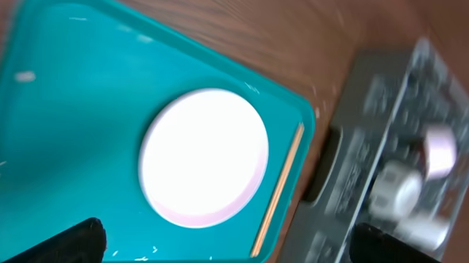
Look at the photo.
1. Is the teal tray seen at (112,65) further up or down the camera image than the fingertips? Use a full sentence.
The teal tray seen at (112,65) is further up in the camera image.
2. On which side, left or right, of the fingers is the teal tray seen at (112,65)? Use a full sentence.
Relative to the end effector, the teal tray falls on the left.
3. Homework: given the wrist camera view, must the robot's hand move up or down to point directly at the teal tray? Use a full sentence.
In the camera picture, the jaws need to travel toward the teal tray by going up.
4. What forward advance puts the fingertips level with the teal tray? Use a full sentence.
Moving straight along its axis, the tool tip reaches the level of the teal tray after 21.1 cm.
